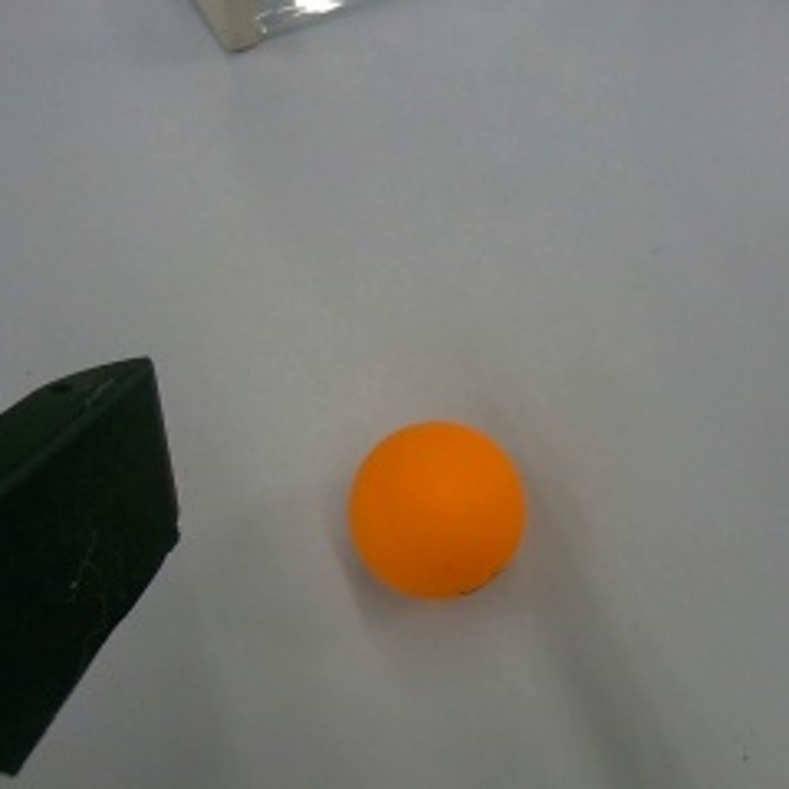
(1) Ignore everything else; how wide is the orange ball? In centimeters, please. No need to be exact. Write numbers in words.
Solution: four centimetres
